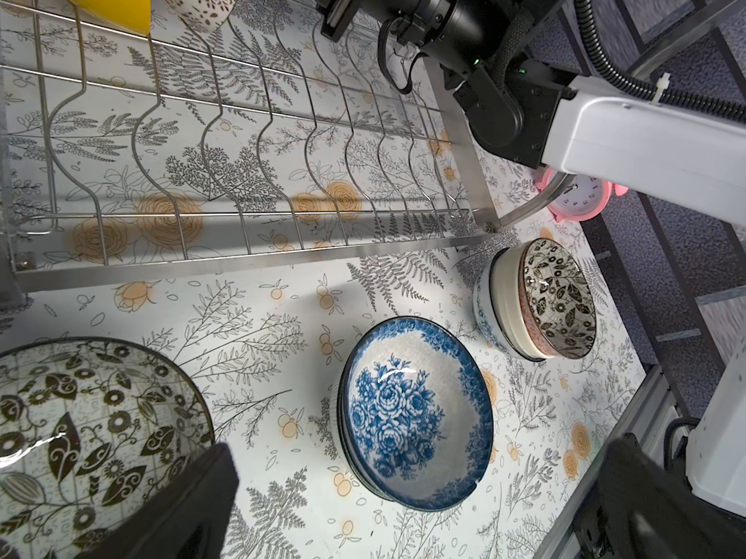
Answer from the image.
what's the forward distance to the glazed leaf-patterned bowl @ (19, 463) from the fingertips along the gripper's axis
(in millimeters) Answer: 55 mm
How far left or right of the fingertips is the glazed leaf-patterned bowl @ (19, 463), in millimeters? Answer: Left: 191 mm
